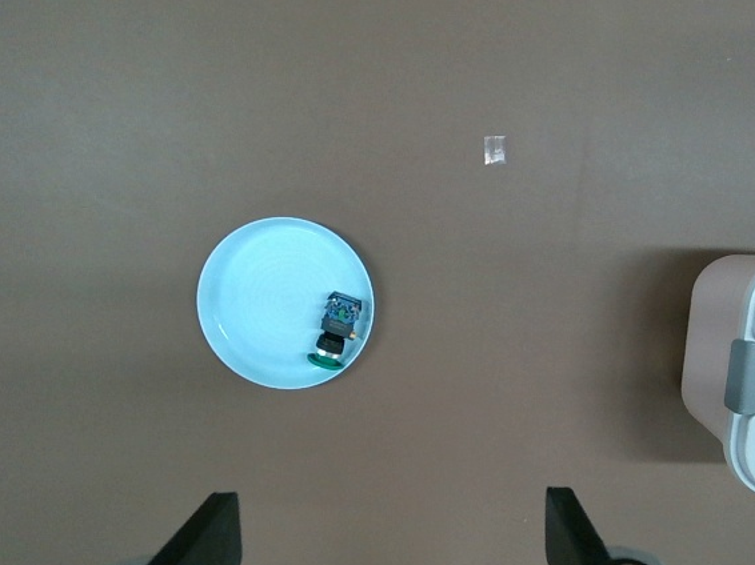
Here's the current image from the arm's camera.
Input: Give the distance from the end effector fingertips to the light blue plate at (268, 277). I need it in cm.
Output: 42.9 cm
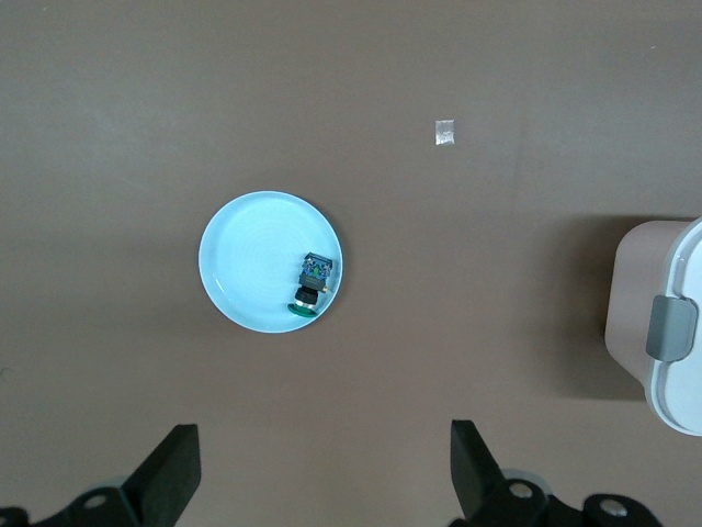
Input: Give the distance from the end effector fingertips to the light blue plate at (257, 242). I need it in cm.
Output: 41.7 cm
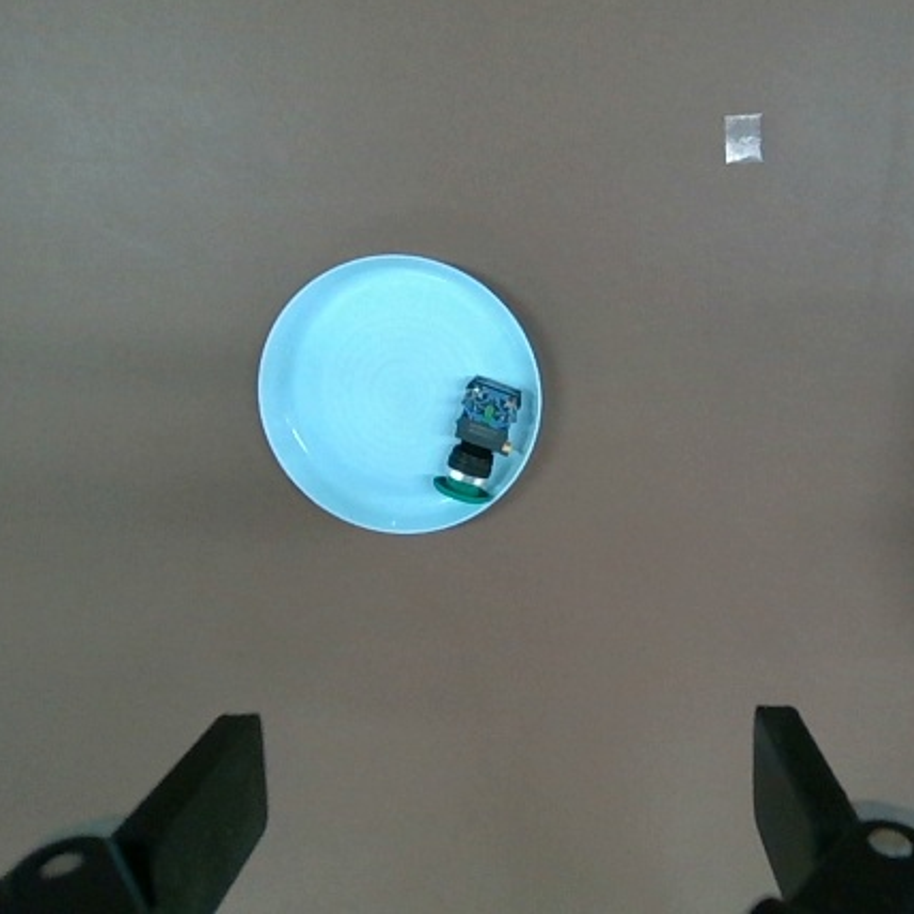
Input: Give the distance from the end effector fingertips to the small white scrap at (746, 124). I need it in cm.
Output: 44.5 cm
